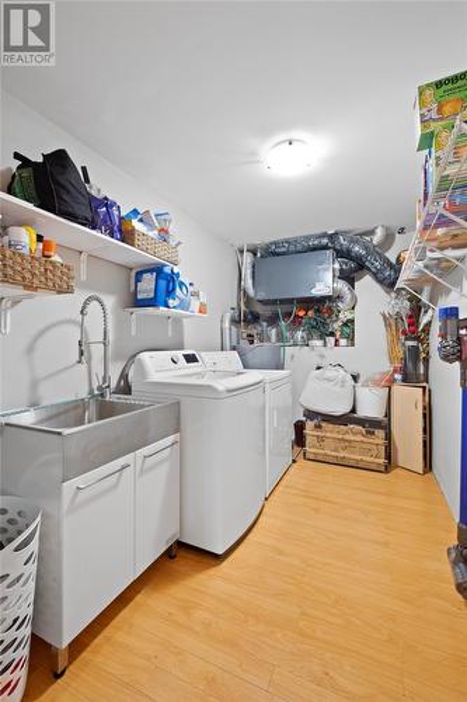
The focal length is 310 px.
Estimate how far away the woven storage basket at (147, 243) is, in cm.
190.9
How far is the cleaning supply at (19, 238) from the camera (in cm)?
118.9
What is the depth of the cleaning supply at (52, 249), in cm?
129.0
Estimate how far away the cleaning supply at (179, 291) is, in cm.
217.6
